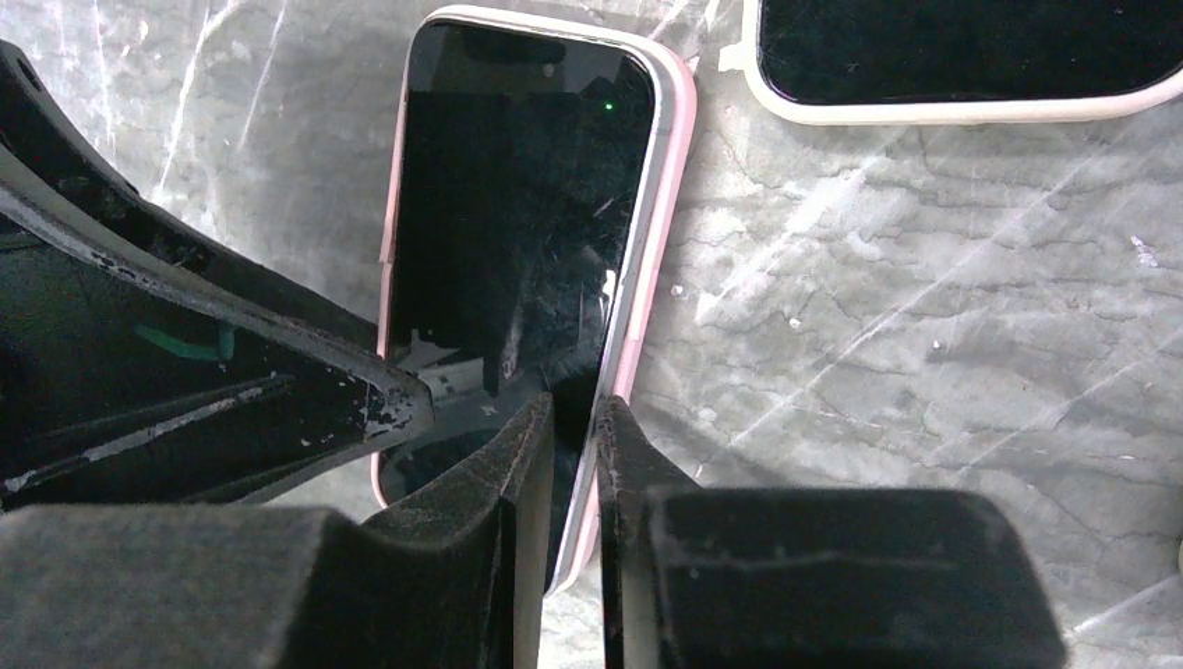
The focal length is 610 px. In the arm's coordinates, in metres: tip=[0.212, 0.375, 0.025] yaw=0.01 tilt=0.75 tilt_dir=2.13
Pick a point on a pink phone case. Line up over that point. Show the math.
Pink phone case: at (667, 68)
Where the gripper would land: (609, 386)
Error right in the picture ≈ 0.020 m
Error up in the picture ≈ 0.078 m
Picture right, in the arm's axes = (cos(yaw), sin(yaw)) = (cos(0.01), sin(0.01)) = (1.000, 0.010)
Picture up, in the arm's axes = (-sin(yaw), cos(yaw)) = (-0.010, 1.000)
Move = error right * picture right + error up * picture up = 0.020 * (1.000, 0.010) + 0.078 * (-0.010, 1.000) = (0.019, 0.078) m
New position = tip + move = (0.212, 0.375) + (0.019, 0.078) = (0.231, 0.453) m
Distance to move = sqrt(0.019^2 + 0.078^2) = 0.080 m
Lined up already (within 0.02 m)? 0.080 >= 0.02, so no
